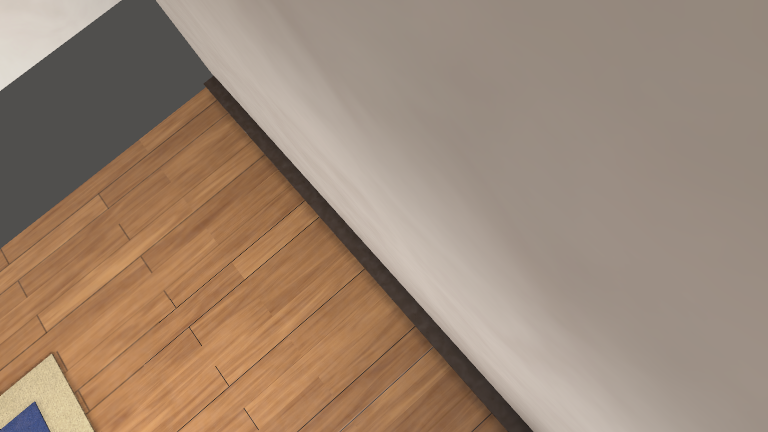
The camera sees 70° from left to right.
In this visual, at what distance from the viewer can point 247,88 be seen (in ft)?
6.407

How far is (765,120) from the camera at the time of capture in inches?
7.83

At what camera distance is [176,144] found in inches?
127.70

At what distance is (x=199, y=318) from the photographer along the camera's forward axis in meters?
2.839

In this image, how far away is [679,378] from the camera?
45.6 cm

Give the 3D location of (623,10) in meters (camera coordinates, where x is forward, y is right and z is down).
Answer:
(0.218, 0.095, -0.082)

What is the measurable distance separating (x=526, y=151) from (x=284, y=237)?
2618 mm

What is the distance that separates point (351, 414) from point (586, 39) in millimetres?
2527

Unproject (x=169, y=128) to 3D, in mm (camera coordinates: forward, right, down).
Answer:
(3292, -1290, -526)

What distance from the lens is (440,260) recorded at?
42.45 inches

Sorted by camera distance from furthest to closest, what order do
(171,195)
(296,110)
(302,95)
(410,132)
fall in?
(171,195) → (296,110) → (302,95) → (410,132)

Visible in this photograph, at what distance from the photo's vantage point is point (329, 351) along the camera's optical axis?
2672 millimetres

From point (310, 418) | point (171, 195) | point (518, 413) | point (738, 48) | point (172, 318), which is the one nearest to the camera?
point (738, 48)

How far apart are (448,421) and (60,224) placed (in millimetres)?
2443

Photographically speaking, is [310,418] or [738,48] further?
[310,418]

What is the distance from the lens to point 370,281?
276.2 centimetres

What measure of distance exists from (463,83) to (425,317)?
2.250 m

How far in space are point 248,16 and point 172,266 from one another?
2.329 meters

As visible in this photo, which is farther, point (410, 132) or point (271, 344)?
point (271, 344)

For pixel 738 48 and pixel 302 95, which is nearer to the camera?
pixel 738 48

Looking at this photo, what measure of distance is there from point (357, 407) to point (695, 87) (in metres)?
2.541

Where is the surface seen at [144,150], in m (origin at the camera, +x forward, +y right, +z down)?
(3.265, -1.428, -0.391)

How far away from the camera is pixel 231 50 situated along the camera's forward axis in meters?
1.502
